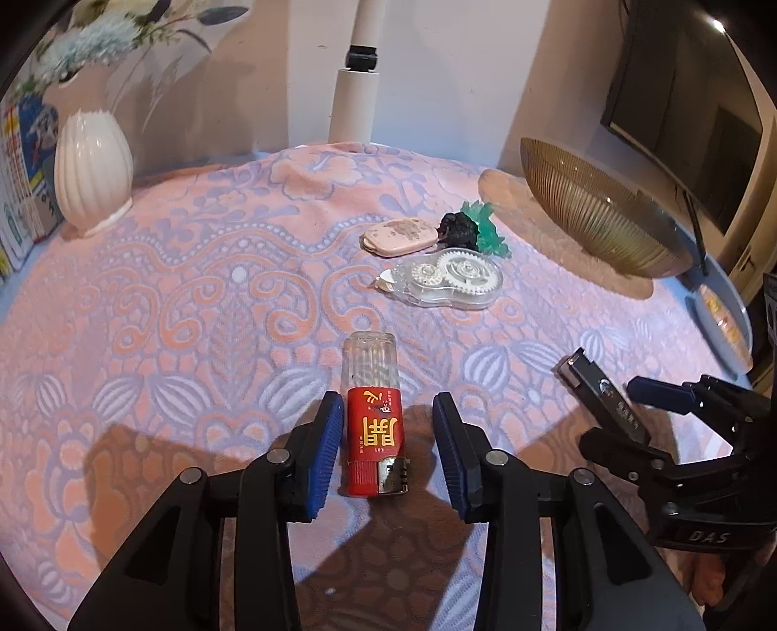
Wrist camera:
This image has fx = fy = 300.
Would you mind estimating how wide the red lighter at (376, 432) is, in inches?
0.8 inches
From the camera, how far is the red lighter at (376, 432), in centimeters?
10.8 centimeters
